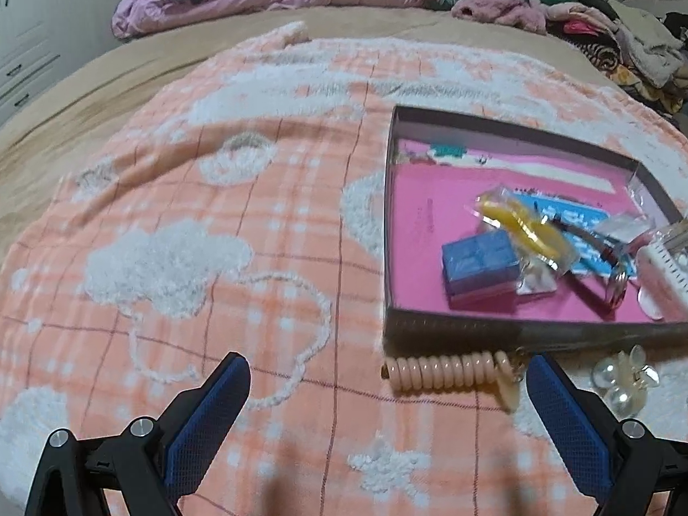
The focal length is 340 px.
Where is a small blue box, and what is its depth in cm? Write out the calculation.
Location: (480, 267)
Edges: (443, 272), (518, 259)
Apparent span = sqrt((518 - 443)^2 + (272 - 259)^2) = 76 px
True span ≈ 4.4 cm
Distance = focal length * true span / apparent span = 340 * 4.4 / 76 = 19.7 cm
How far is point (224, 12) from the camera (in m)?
0.969
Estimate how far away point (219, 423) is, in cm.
8.2
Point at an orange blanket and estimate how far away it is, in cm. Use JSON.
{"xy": [225, 224], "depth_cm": 23.3}
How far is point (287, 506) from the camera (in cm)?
12.7
